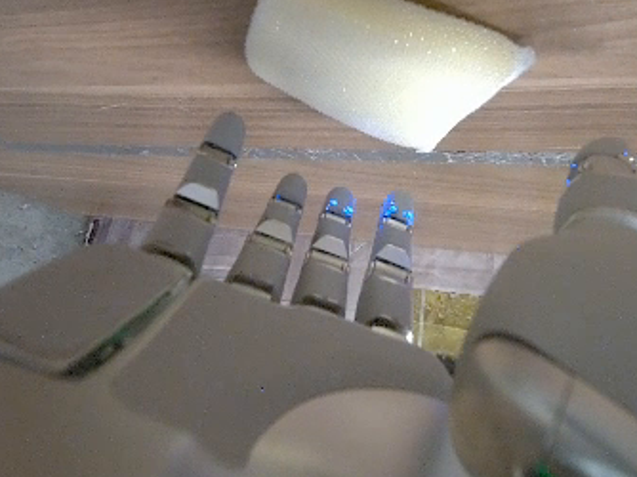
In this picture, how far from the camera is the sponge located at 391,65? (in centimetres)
16.5 cm

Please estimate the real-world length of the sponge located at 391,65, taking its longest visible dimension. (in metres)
0.097 m

